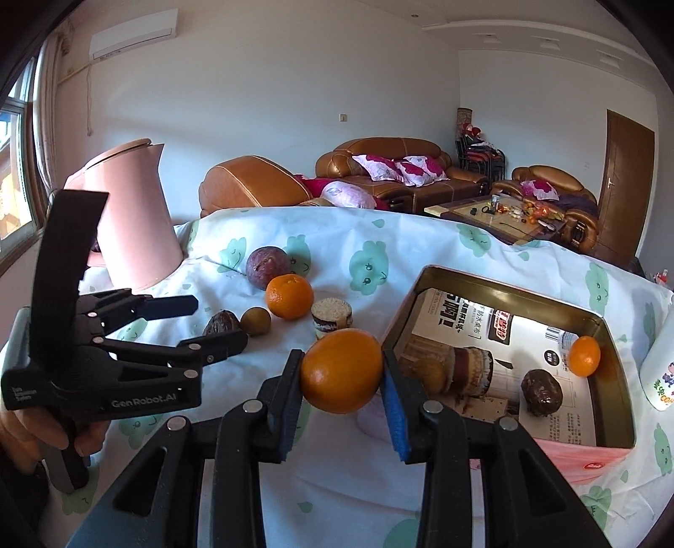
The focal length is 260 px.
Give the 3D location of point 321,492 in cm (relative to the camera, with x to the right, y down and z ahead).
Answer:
(-1.1, 11.7, 11.6)

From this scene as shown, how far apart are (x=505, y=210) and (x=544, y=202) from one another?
1399mm

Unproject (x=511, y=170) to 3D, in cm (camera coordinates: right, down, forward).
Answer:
(274.1, -192.4, 314.0)

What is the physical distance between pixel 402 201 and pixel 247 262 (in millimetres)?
2047

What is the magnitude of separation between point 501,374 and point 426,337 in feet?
0.25

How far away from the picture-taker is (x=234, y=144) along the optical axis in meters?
1.91

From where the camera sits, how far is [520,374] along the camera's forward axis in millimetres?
171

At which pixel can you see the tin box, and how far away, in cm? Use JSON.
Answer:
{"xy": [506, 287], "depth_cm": 20.1}

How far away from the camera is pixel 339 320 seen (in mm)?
203

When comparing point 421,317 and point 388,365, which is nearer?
point 388,365

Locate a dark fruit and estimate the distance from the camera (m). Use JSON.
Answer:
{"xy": [541, 392], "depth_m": 0.127}

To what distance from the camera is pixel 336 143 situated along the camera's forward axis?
2.50 meters

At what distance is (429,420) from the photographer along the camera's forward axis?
6.9 centimetres

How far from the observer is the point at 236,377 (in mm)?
188

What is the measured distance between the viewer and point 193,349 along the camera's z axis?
0.430ft

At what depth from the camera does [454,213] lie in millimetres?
1499

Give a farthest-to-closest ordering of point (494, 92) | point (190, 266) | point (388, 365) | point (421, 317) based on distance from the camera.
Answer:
point (494, 92) → point (190, 266) → point (421, 317) → point (388, 365)

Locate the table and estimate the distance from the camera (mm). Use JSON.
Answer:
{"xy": [421, 236], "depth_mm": 267}

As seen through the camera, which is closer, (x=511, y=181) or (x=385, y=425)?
(x=385, y=425)

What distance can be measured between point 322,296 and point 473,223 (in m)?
1.43

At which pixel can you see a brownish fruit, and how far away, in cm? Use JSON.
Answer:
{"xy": [430, 373], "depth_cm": 15.9}
